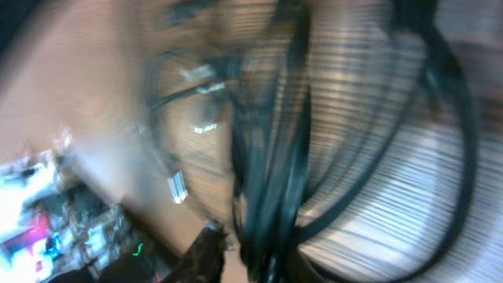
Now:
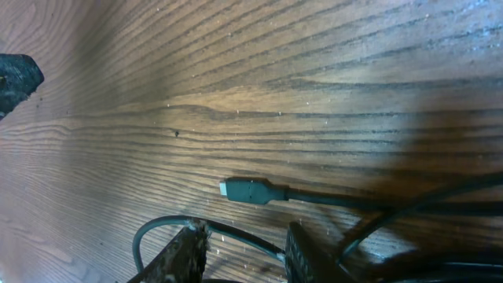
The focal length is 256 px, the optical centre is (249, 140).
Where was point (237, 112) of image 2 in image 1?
out of view
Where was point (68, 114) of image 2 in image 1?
out of view
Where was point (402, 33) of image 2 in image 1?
out of view
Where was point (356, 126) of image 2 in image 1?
out of view
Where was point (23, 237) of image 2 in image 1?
[56, 103]
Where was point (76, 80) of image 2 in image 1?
out of view
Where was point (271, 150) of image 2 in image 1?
out of view
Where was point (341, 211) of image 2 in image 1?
[211, 11]
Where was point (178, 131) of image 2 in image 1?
out of view
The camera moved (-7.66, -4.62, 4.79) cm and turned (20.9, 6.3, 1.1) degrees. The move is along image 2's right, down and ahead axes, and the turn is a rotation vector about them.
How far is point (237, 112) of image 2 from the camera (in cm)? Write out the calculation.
Match in image 1: out of view, so can't triangulate
Depth ~ 13.1 cm
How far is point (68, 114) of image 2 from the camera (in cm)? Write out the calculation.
Match in image 1: out of view, so can't triangulate
Depth ~ 25.1 cm
